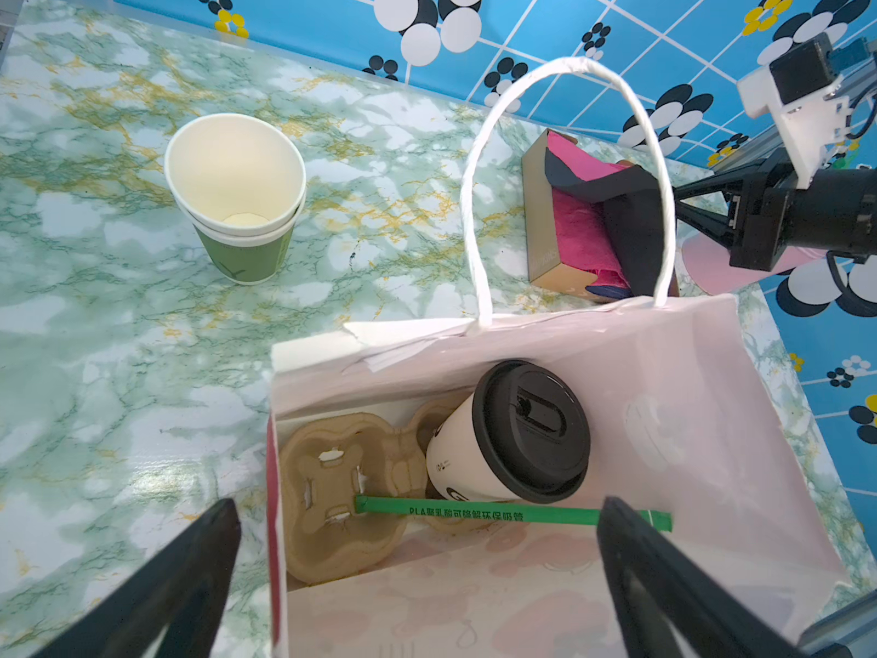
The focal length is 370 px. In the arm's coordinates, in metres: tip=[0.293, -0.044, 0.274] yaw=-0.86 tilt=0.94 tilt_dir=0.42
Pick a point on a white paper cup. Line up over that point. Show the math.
White paper cup: at (465, 461)
Spot straight below the gripper: (298, 494)
Error right in the picture ≈ 0.096 m
Error up in the picture ≈ 0.020 m
Picture right, in the arm's axes = (cos(yaw), sin(yaw)) = (cos(-0.86), sin(-0.86)) = (0.652, -0.758)
Picture up, in the arm's axes = (-sin(yaw), cos(yaw)) = (0.758, 0.652)
Move = error right × picture right + error up × picture up = 0.096 × (0.652, -0.758) + 0.020 × (0.758, 0.652) = (0.078, -0.060) m
Target = tip + move = (0.293, -0.044) + (0.078, -0.060) = (0.371, -0.104) m
Distance to move = √(0.078² + (-0.060)²) = 0.098 m
Already lined up (within 0.02 m)? 0.098 ≥ 0.02, so no
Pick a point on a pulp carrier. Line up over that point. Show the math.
Pulp carrier: at (341, 495)
Spot straight below the gripper: (298, 494)
Error right in the picture ≈ 0.033 m
Error up in the picture ≈ -0.002 m
Picture right, in the arm's axes = (cos(yaw), sin(yaw)) = (cos(-0.86), sin(-0.86)) = (0.652, -0.758)
Picture up, in the arm's axes = (-sin(yaw), cos(yaw)) = (0.758, 0.652)
Move = error right × picture right + error up × picture up = 0.033 × (0.652, -0.758) + (-0.002) × (0.758, 0.652) = (0.020, -0.026) m
Target = tip + move = (0.293, -0.044) + (0.020, -0.026) = (0.313, -0.070) m
Distance to move = √(0.020² + (-0.026)²) = 0.033 m
Already lined up (within 0.02 m)? 0.033 ≥ 0.02, so no
